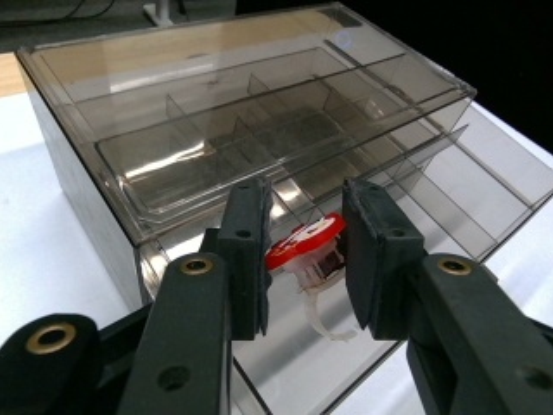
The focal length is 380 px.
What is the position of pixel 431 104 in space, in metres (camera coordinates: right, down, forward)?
(0.092, -0.061, 0.222)

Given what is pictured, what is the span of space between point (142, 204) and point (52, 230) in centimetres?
14.0

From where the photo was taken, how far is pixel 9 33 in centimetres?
145.2

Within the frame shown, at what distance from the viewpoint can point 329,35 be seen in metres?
0.296

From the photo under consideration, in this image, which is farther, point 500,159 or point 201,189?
point 500,159

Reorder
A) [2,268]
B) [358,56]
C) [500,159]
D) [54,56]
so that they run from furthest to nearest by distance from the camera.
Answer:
[358,56], [500,159], [2,268], [54,56]

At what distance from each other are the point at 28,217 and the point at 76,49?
0.114 metres

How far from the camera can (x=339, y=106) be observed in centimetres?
21.6

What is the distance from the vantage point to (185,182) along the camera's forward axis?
145 millimetres

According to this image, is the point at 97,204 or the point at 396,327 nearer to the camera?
the point at 396,327

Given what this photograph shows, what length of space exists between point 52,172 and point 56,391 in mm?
255

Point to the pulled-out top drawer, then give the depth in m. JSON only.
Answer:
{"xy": [467, 185], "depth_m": 0.251}

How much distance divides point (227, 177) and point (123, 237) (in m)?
0.046

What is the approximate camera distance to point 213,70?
25.0cm

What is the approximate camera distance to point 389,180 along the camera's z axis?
0.229 m

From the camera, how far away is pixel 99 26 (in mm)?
1599

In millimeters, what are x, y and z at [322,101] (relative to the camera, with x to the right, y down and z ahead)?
(27, -62, 217)

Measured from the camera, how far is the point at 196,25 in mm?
223
